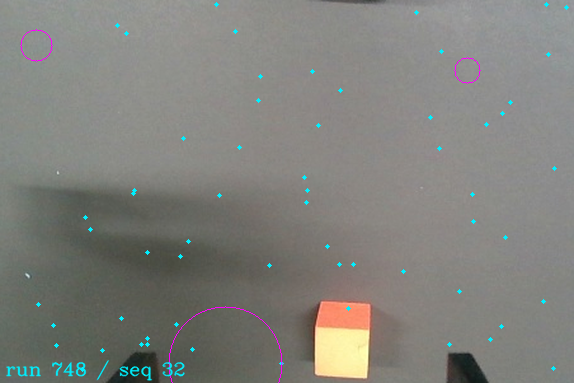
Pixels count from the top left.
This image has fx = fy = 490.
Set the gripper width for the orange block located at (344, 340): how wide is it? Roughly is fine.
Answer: 0.06 metres
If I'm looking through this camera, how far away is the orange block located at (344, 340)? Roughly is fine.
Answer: 0.54 metres
